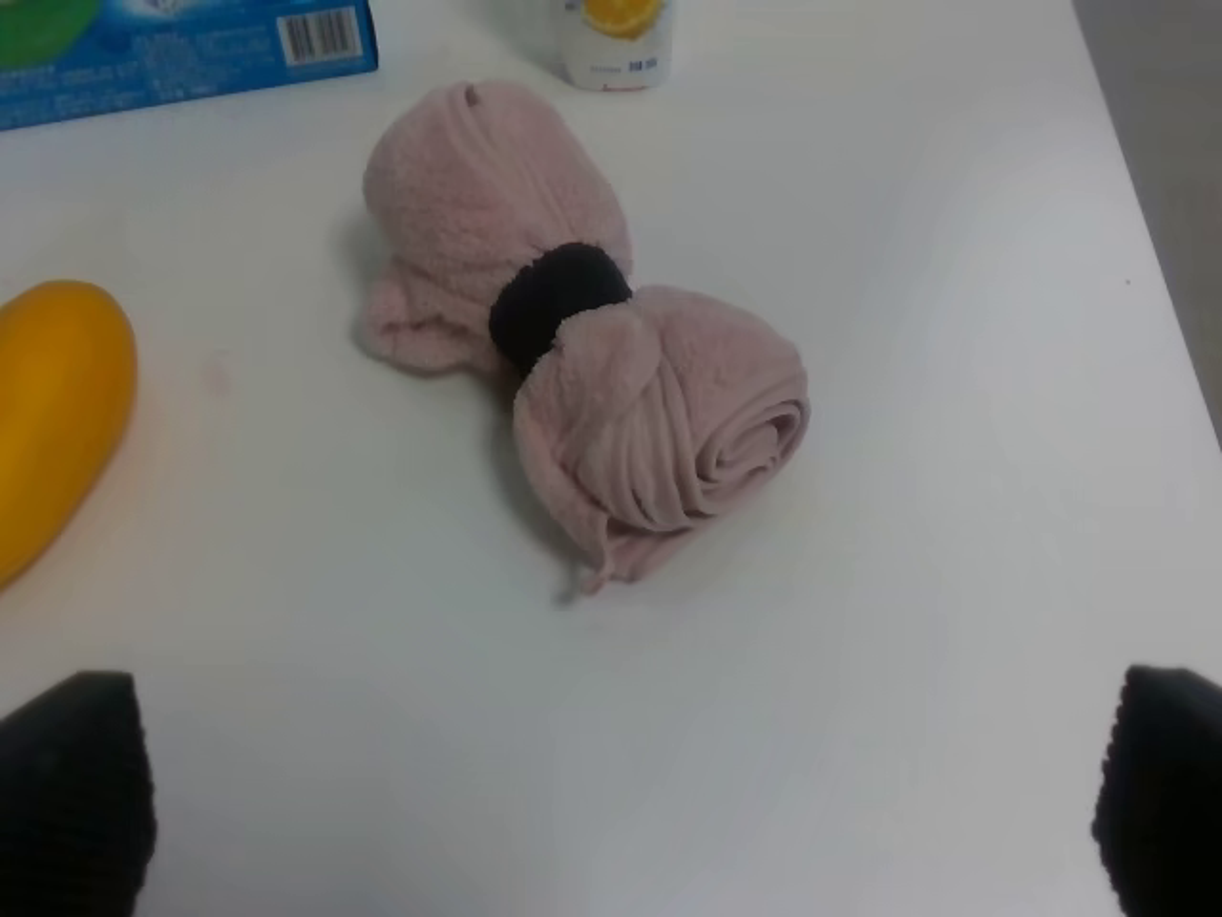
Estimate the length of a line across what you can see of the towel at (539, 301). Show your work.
Real size ≈ 18.2 cm
Opposite edges: (387, 133), (728, 510)
Apparent size = √((728 − 387)² + (510 − 133)²) = 508 px
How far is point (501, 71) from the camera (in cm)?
56.6
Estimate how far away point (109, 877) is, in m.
0.107
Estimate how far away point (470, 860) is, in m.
0.355
